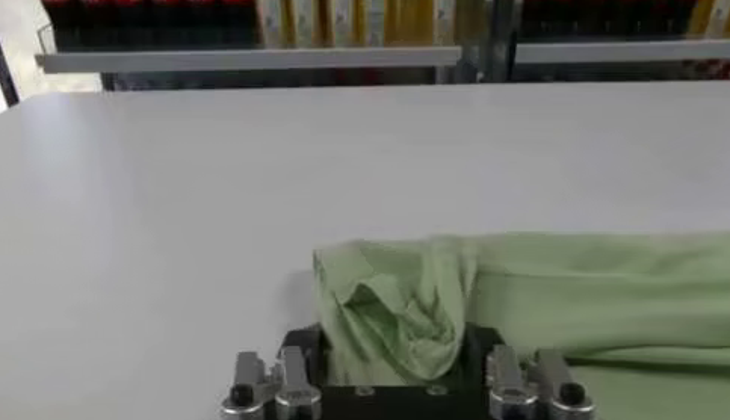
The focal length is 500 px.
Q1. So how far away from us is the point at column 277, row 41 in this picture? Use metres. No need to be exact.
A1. 1.07 m

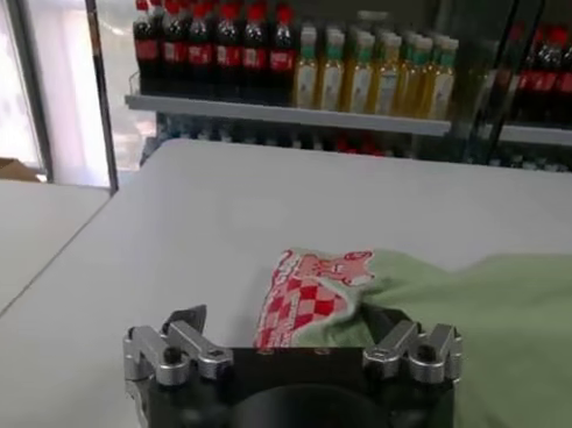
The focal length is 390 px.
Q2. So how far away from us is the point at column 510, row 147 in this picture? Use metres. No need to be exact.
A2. 1.32 m

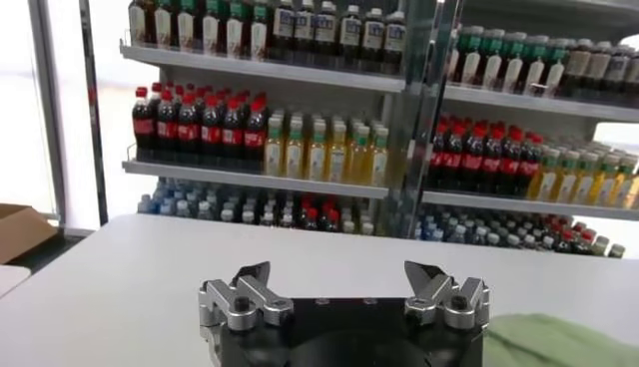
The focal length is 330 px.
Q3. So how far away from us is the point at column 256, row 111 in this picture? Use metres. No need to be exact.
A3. 1.08 m

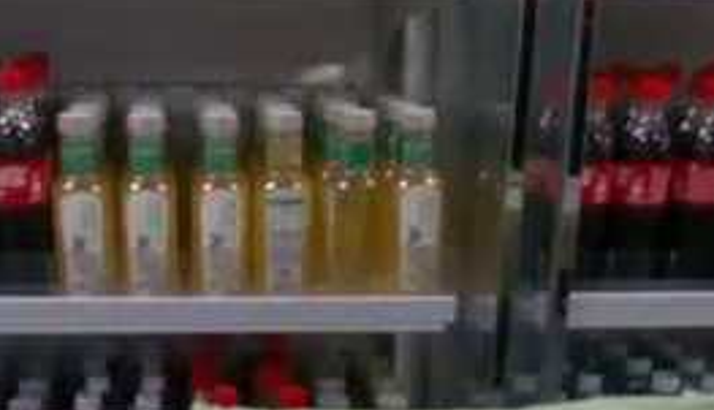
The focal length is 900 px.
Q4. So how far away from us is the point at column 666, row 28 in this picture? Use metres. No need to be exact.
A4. 1.38 m

